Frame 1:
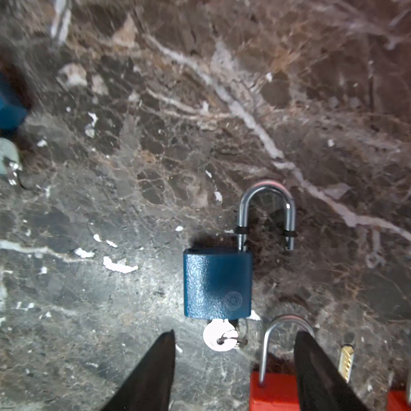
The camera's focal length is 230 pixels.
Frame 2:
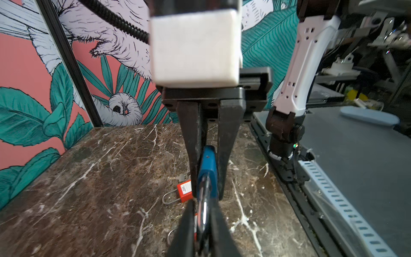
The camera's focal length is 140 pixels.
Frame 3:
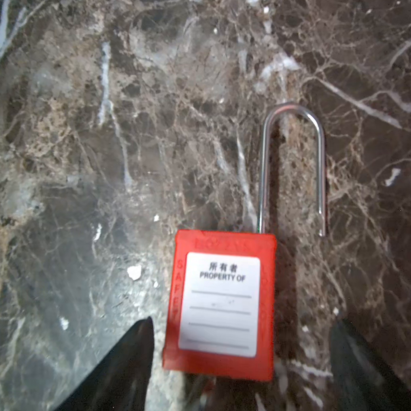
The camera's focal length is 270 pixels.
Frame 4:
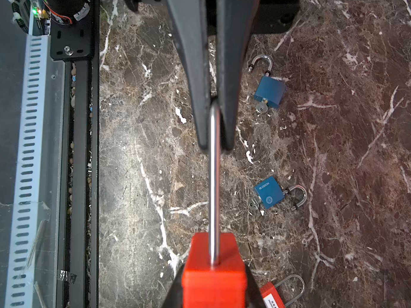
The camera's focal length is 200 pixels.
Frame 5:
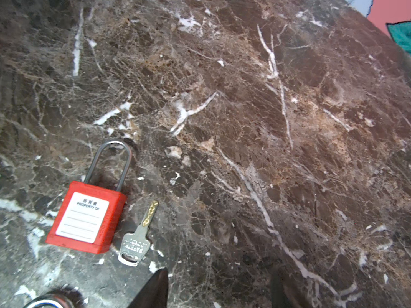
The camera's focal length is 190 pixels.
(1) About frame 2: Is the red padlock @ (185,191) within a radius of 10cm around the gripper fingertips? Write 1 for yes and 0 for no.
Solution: 0
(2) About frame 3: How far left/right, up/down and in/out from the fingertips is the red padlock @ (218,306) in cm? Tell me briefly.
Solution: 0.6cm left, 0.6cm up and 0.6cm forward.
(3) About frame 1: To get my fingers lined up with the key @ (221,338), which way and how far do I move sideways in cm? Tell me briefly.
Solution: It's 0.6cm left.
